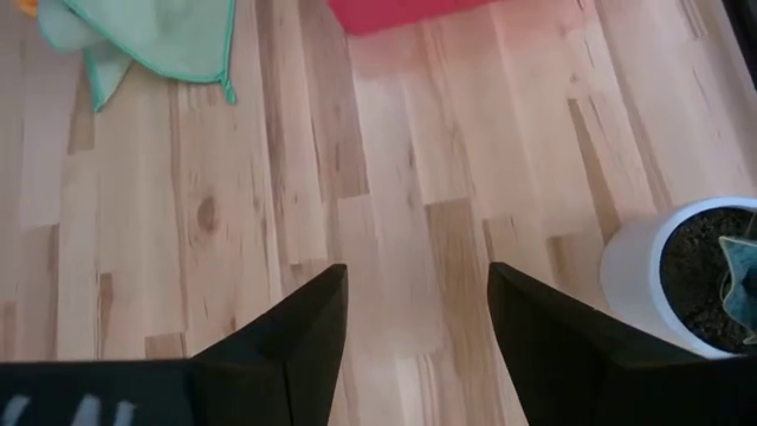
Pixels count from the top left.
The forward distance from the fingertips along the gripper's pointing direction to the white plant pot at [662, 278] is 4in.
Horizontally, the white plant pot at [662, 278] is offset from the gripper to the right.
